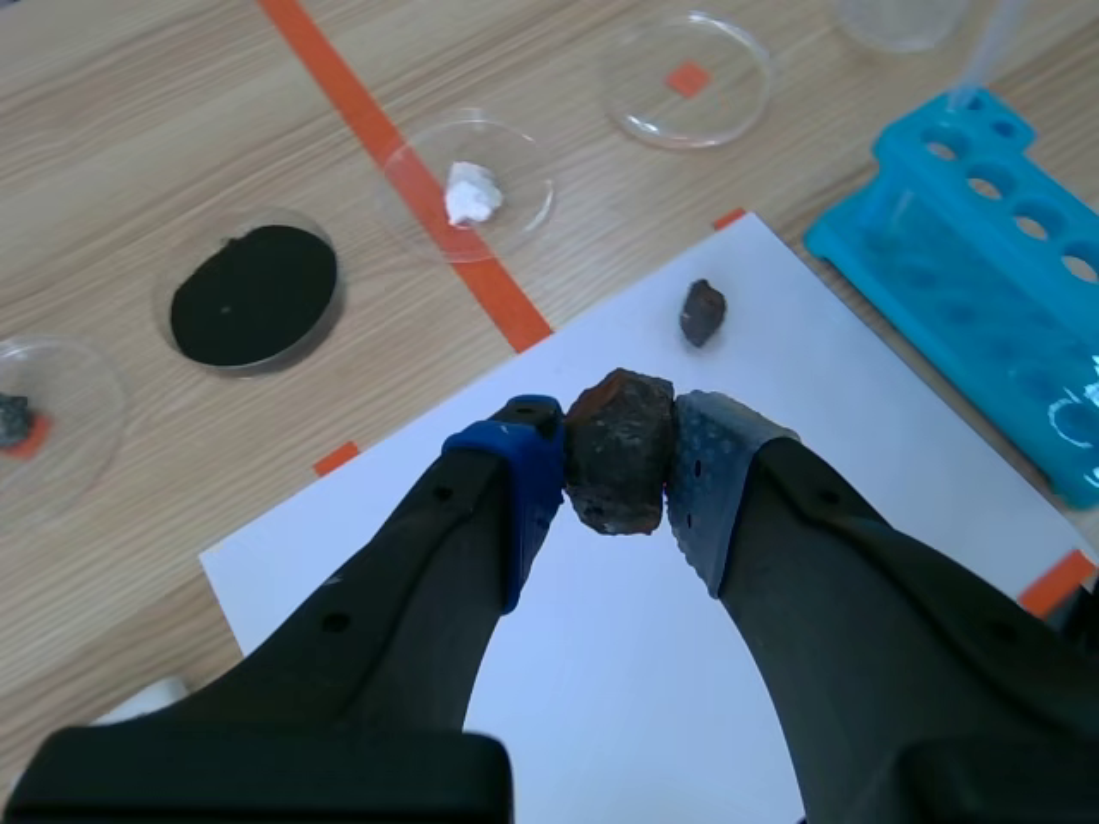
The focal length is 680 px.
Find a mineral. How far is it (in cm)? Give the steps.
Pixel: (622, 440)
Opposite edges: (619, 368), (619, 534)
Apparent size = 534 - 368 = 166 px
Physical size ≈ 3.5 cm
Distance from the camera = focal length · physical size / apparent size = 680 · 3.5 / 166 = 14.3 cm
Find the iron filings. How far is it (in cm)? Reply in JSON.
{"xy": [251, 299], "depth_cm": 32.2}
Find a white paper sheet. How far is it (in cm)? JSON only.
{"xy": [619, 687], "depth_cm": 25.5}
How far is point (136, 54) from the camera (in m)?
0.393
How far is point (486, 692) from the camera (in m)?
0.256
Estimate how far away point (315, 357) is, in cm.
31.3
